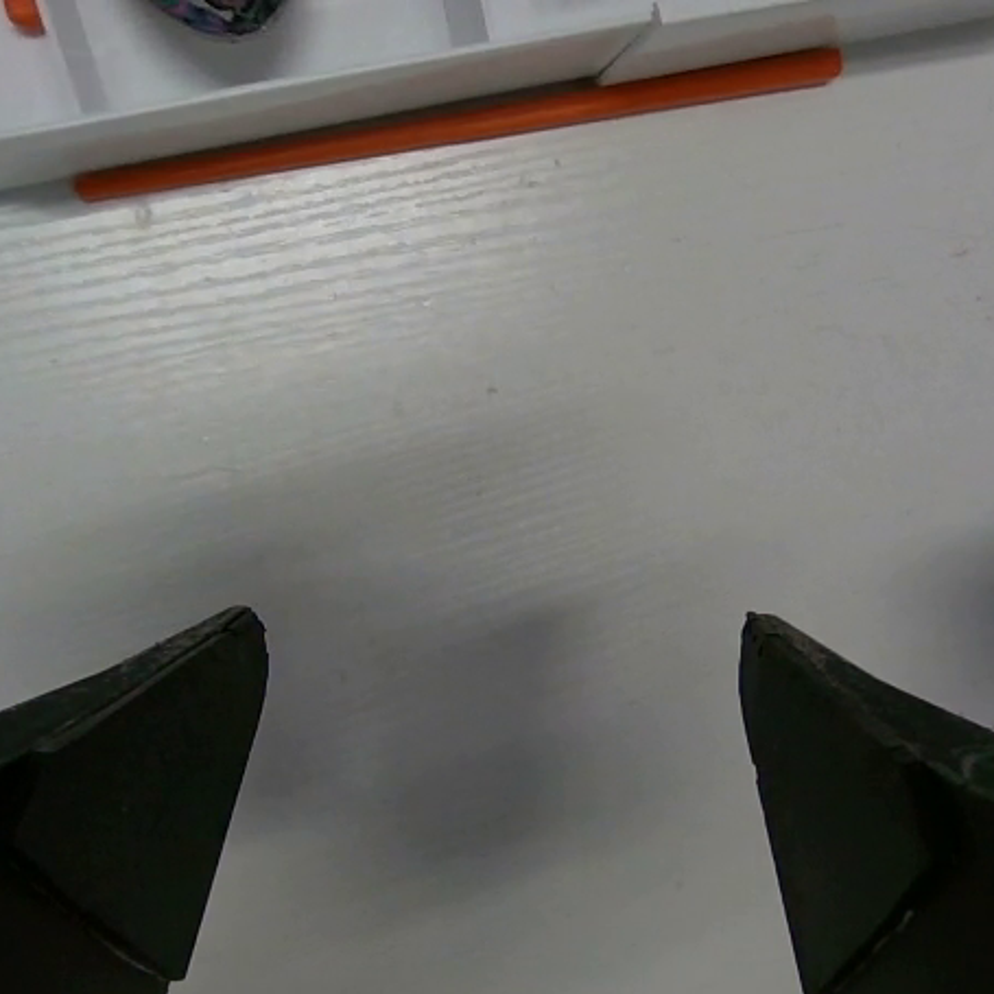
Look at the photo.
- whats the distance gripper tips -> the white divided tray at (5,108)
- approx. 15.2 cm
- What is the projected distance from the fingertips to the red-orange chopstick at (593,103) along the approach direction?
- approx. 13.1 cm
- Must the end effector translate rightward to align with the red-orange chopstick at (593,103)?
- yes
